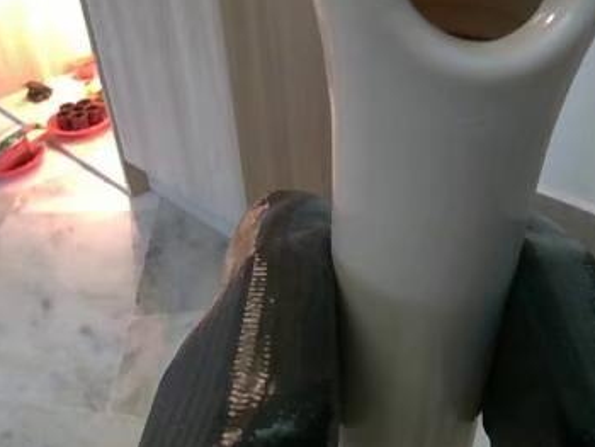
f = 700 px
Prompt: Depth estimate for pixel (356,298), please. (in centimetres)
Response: 7.5 cm.

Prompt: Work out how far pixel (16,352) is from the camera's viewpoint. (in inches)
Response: 44.9 in.

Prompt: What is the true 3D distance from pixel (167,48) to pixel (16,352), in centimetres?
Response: 53.5 cm.

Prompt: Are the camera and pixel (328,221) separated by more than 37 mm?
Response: Yes.

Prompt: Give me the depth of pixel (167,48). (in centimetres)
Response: 108.5 cm.

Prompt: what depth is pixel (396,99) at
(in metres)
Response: 0.060 m.

